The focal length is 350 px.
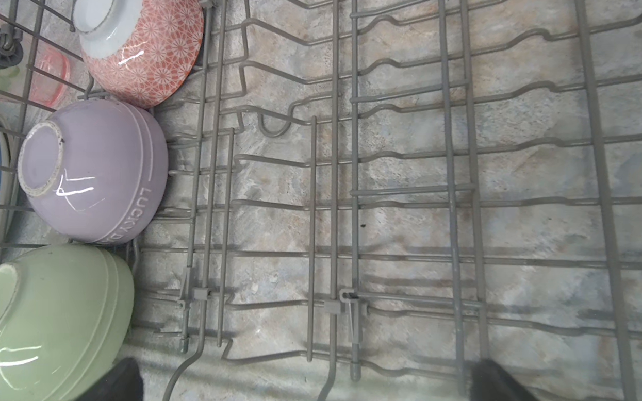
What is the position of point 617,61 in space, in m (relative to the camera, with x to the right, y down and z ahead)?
(0.157, -0.070, 0.188)

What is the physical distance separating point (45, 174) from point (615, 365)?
13.71 inches

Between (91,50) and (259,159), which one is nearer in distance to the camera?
(259,159)

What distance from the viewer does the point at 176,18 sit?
264mm

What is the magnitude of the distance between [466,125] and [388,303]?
0.11 metres

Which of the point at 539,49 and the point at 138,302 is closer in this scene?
the point at 539,49

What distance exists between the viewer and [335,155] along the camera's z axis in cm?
23.6

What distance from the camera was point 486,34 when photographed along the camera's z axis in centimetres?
21.2

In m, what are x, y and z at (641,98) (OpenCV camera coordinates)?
(0.163, -0.049, 0.183)

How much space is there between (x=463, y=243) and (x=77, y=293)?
0.25 meters

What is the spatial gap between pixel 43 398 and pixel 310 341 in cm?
17.1

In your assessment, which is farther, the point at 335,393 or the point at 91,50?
the point at 91,50

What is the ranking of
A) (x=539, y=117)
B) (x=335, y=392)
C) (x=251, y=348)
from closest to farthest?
(x=539, y=117)
(x=335, y=392)
(x=251, y=348)

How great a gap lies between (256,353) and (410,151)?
0.16 meters

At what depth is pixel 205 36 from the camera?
0.937 feet

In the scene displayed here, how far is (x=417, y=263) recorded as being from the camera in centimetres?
21.2

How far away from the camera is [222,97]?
0.28 m

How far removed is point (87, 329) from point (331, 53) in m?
0.24

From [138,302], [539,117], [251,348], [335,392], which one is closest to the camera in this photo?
[539,117]

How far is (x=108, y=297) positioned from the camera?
242 millimetres

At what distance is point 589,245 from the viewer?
7.23 inches

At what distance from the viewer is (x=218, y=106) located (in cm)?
27.2

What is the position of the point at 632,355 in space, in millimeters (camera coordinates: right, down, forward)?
(146, 67, 174)
